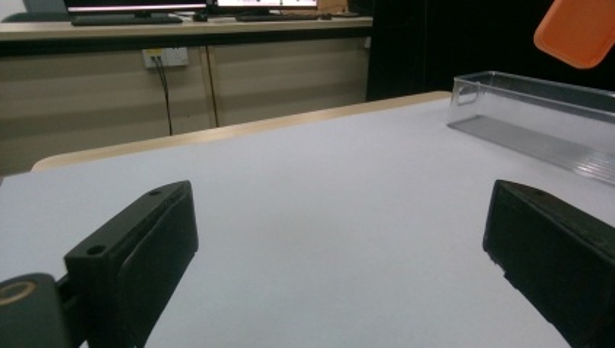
Of the point at (237, 282) and the point at (332, 26), the one with the larger depth is the point at (332, 26).
Of the point at (369, 106) and the point at (22, 141), the one with the larger depth is the point at (22, 141).
Of the point at (234, 79) and the point at (475, 57), the one with the larger depth is the point at (234, 79).
